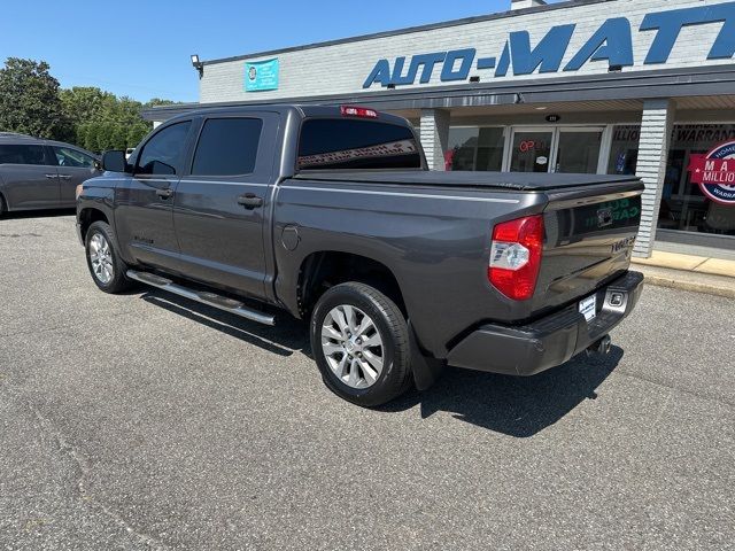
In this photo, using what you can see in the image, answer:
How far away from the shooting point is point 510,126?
1140 centimetres

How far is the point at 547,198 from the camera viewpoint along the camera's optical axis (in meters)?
2.60

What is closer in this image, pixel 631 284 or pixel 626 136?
pixel 631 284

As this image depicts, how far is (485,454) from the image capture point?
2.93 m

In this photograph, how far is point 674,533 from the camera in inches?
91.1

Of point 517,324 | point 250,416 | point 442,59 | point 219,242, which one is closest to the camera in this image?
point 517,324

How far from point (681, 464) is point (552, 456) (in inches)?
27.3

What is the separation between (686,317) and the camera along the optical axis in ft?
18.5

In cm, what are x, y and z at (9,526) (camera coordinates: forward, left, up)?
(229, 159, -111)

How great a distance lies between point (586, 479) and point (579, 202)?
1.49 meters

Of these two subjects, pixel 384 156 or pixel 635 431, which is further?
pixel 384 156

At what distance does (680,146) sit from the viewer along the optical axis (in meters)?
9.31

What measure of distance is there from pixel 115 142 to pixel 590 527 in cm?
4317

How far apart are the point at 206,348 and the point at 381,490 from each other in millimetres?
2362

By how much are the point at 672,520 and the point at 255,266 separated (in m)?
3.01

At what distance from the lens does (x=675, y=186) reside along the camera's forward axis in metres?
9.56

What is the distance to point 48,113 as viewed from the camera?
48.0 meters

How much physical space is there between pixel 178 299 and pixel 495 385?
12.2 ft

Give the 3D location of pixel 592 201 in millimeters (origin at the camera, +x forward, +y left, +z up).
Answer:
(3008, -1307, 431)

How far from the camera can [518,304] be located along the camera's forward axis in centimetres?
266

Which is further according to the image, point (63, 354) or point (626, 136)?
point (626, 136)

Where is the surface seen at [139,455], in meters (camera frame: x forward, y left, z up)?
(2.85, 1.26, -0.99)

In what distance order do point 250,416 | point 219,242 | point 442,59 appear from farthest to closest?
1. point 442,59
2. point 219,242
3. point 250,416
